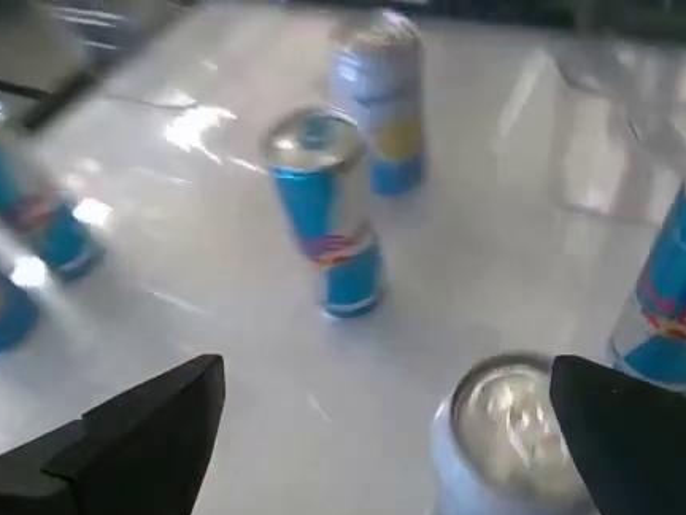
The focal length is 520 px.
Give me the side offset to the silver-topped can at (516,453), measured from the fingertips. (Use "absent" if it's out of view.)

47 millimeters to the right

